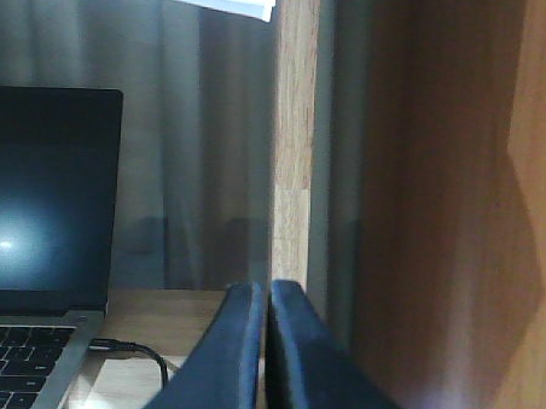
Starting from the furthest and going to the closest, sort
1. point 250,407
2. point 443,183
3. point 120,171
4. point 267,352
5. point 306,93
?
1. point 120,171
2. point 443,183
3. point 306,93
4. point 267,352
5. point 250,407

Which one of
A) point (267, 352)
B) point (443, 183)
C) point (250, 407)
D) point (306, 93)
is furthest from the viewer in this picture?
point (443, 183)

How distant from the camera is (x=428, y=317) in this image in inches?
20.17

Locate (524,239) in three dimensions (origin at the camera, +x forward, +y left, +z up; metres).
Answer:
(0.357, -0.147, -0.020)

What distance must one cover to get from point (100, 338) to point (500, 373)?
315 millimetres

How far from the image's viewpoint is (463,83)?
0.422 m

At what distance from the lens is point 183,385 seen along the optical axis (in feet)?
0.264

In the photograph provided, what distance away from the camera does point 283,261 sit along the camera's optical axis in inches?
11.70

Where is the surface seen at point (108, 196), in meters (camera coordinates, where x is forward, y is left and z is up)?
(0.562, 0.155, 0.008)

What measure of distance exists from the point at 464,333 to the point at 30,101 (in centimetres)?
44.2

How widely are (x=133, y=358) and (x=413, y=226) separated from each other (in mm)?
267

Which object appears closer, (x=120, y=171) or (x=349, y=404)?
(x=349, y=404)

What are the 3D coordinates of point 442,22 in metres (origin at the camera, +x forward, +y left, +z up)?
(0.458, -0.130, 0.141)

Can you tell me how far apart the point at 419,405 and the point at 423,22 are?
0.325 meters

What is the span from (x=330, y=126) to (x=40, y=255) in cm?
33.5

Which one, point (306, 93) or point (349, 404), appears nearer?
point (349, 404)

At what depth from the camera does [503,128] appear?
37.4 cm

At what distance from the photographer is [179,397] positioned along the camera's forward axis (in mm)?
77

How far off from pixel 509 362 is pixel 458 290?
0.231 ft

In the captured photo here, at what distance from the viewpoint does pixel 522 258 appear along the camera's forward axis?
36.0 centimetres

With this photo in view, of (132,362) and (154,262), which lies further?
(154,262)

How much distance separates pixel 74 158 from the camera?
565 mm

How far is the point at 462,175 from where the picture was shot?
426mm
